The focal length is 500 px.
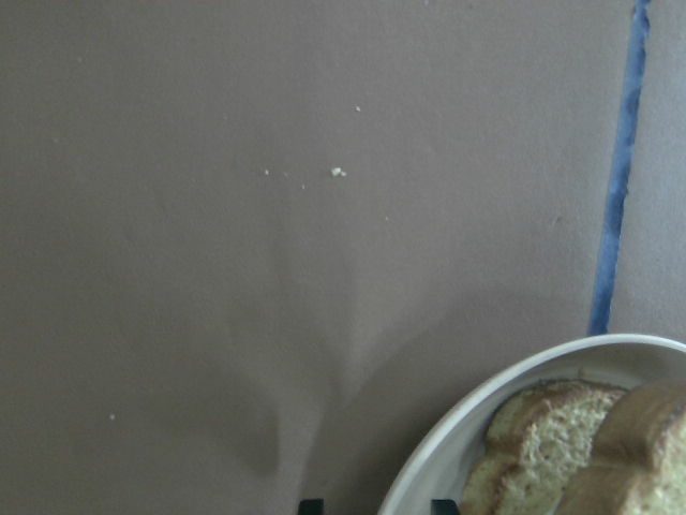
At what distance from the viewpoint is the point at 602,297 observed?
21.0 centimetres

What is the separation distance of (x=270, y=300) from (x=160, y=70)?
84 millimetres

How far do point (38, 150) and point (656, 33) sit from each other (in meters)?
0.248

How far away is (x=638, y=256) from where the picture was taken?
21.4 centimetres

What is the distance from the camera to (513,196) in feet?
0.648

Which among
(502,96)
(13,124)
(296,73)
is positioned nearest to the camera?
(13,124)

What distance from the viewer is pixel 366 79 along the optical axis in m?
0.180

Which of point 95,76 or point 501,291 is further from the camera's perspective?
point 501,291

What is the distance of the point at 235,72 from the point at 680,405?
0.555ft

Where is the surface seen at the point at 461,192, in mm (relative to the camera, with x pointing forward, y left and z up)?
(191, -46, 26)

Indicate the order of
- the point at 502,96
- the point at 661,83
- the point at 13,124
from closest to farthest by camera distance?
the point at 13,124, the point at 502,96, the point at 661,83

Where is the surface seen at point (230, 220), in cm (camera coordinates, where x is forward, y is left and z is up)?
(16.8, 3.8, 1.3)

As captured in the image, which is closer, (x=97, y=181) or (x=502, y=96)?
(x=97, y=181)

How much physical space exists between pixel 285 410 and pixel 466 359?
72mm

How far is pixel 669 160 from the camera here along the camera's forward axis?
0.218 meters

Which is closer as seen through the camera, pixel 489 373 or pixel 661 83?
pixel 489 373

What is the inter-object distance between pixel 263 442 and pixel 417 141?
12.2 centimetres

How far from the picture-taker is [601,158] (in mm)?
208

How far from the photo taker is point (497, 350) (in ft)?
0.644

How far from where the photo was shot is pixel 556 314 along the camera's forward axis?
0.204 metres

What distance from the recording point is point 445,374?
7.50 inches

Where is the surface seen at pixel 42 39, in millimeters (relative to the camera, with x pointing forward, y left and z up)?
(153, 93, 68)

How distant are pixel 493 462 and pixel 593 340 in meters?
0.055
